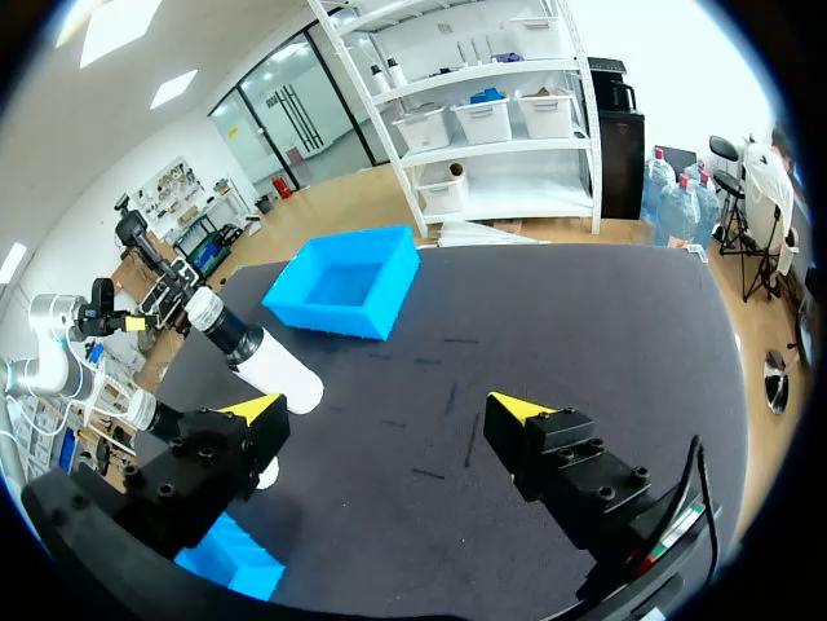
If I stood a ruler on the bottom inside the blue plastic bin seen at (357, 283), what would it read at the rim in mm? 68 mm
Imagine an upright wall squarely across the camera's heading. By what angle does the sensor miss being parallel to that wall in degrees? 46°
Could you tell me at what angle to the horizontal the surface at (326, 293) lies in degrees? 1°
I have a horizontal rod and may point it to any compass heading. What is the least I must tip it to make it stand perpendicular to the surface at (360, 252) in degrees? 5°
